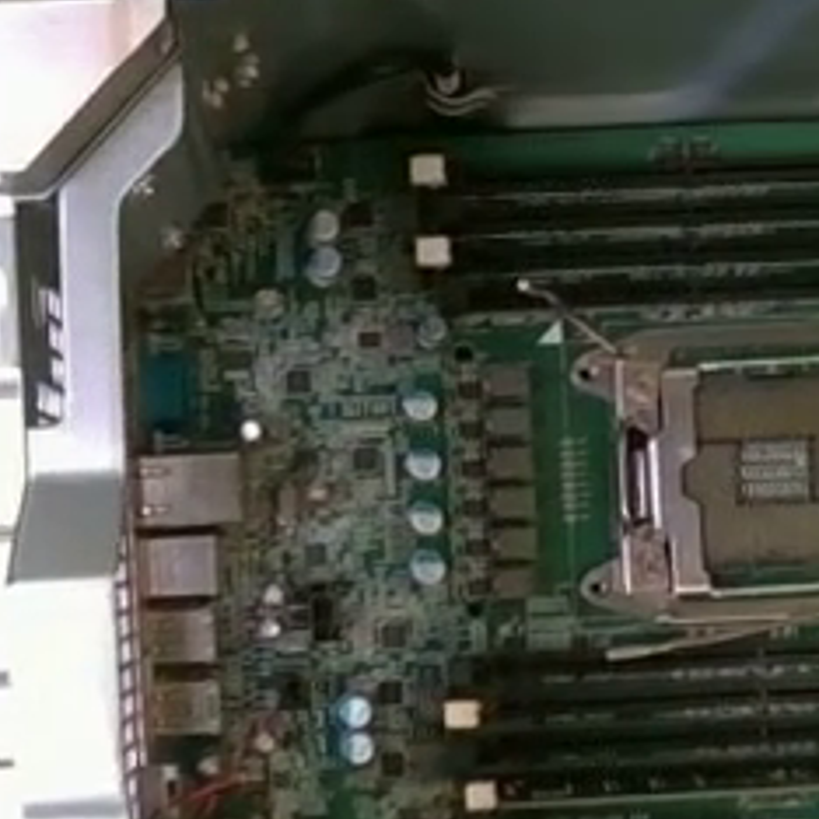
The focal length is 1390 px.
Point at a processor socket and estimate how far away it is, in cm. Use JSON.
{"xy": [775, 446], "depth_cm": 35.6}
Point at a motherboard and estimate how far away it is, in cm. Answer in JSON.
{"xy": [722, 568], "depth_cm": 35.6}
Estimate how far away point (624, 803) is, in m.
0.36
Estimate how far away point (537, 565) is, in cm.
35.7
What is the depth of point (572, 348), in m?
0.36
